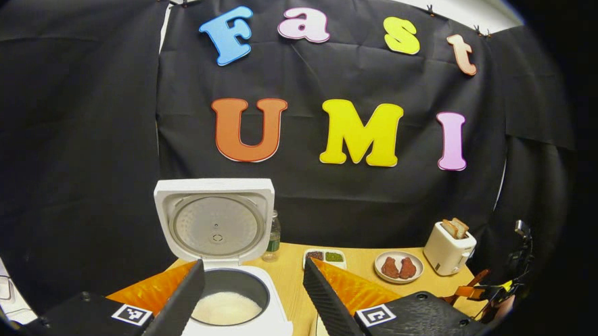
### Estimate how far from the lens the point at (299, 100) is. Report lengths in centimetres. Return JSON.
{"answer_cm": 80.7}

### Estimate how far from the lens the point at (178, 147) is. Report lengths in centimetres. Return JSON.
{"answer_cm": 80.8}

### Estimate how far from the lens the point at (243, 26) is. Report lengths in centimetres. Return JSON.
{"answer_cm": 72.9}

